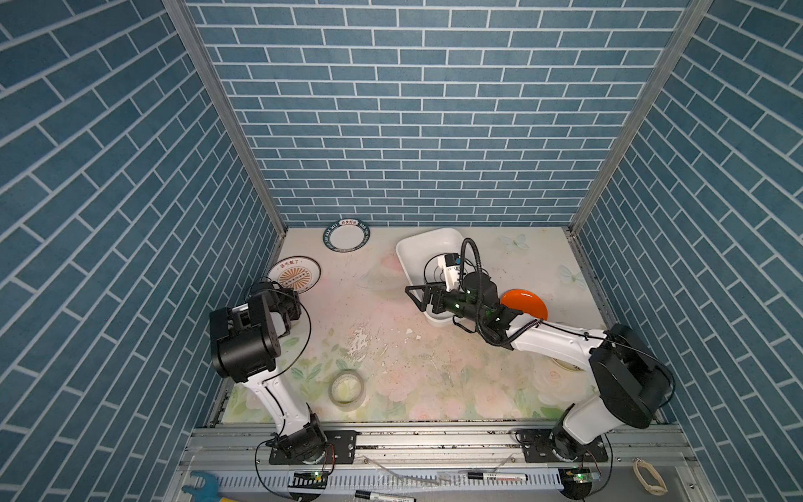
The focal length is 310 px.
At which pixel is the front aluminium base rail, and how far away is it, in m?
(447, 462), 0.741 m
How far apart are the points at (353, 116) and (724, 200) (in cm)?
95.1
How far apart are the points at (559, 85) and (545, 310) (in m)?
0.668
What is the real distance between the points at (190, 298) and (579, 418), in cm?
92.3
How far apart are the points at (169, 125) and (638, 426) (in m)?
1.088
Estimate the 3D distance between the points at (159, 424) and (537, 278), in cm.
111.0
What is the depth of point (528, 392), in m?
0.844
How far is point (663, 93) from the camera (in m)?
0.843
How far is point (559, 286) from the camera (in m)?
1.079
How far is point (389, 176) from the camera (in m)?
1.096
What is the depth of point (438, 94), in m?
0.887
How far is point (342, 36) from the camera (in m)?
0.778
